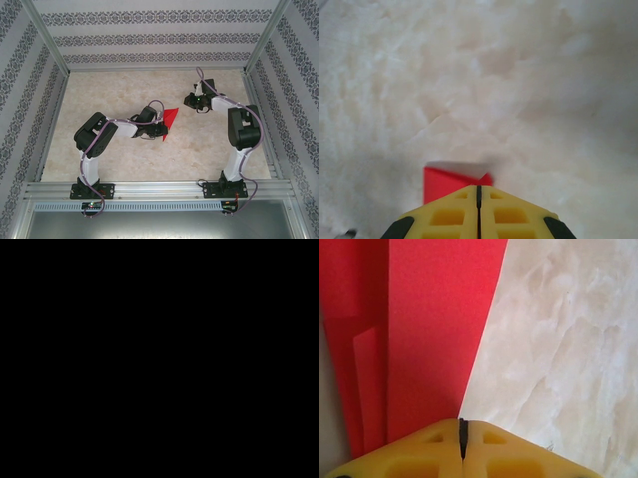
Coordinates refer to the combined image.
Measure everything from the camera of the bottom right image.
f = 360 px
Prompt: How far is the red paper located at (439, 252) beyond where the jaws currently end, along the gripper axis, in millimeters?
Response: 9 mm

